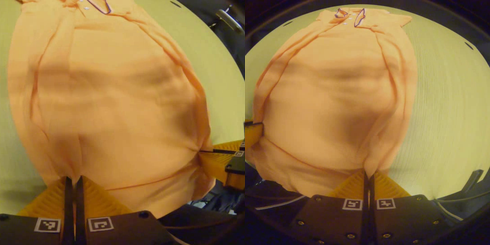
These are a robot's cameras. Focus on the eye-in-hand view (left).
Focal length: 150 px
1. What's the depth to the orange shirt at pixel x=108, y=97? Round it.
15 cm
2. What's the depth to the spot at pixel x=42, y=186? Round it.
11 cm
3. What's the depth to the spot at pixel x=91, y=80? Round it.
14 cm
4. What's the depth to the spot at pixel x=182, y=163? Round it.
18 cm
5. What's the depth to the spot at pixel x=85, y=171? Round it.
13 cm
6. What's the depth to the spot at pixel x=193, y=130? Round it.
20 cm
